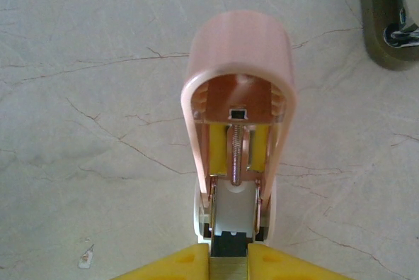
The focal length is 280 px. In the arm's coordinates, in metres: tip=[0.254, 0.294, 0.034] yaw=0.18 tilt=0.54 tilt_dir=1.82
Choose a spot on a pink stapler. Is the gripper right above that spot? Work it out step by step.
Pink stapler: pixel (239, 61)
Going straight down, the gripper lands at: (227, 258)
Gap right in the picture ≈ 0.004 m
Gap up in the picture ≈ 0.047 m
Picture right, in the arm's axes = (cos(yaw), sin(yaw)) = (cos(0.18), sin(0.18)) = (0.984, 0.179)
Picture up, in the arm's axes = (-sin(yaw), cos(yaw)) = (-0.179, 0.984)
Move = gap right × picture right + gap up × picture up = 0.004 × (0.984, 0.179) + 0.047 × (-0.179, 0.984) = (-0.004, 0.047) m
Target = tip + move = (0.254, 0.294) + (-0.004, 0.047) = (0.250, 0.341) m
Length of the move = √((-0.004)² + 0.047²) = 0.047 m
Lined up (within 0.02 m)? 0.047 ≥ 0.02, so no
